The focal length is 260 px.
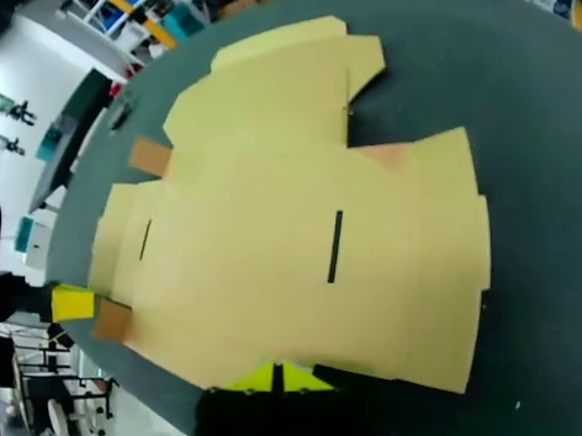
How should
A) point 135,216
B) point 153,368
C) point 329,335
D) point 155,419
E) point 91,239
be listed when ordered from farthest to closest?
point 155,419, point 91,239, point 135,216, point 153,368, point 329,335

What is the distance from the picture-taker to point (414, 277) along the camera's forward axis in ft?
0.406

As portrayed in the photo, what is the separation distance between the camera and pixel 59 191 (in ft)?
5.809

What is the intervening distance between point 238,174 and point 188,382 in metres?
0.171

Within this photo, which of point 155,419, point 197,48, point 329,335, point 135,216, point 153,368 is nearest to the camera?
point 329,335

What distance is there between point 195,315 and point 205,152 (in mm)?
154

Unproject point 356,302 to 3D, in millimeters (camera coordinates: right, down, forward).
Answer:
(37, 45, 132)

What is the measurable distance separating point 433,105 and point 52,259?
28.73 inches

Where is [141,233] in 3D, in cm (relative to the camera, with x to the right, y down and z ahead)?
(-15.7, 1.1, 24.0)

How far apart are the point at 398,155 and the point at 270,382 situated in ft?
0.484

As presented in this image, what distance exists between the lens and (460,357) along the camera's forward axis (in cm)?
8.3

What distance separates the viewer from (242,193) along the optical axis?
0.196 meters

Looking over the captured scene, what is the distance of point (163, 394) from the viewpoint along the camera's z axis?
0.525 ft

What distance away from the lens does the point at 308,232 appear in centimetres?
16.0

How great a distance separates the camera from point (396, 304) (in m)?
0.123

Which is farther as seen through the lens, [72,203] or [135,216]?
[72,203]

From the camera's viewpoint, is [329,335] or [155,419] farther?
[155,419]

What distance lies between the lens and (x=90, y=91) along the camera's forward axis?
937 mm

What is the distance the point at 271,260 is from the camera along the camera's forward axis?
6.43 inches

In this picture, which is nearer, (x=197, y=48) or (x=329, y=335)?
(x=329, y=335)

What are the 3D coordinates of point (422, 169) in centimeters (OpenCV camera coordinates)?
(8.0, -3.3, 14.2)

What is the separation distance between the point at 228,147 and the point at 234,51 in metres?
0.184

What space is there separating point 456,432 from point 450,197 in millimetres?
127
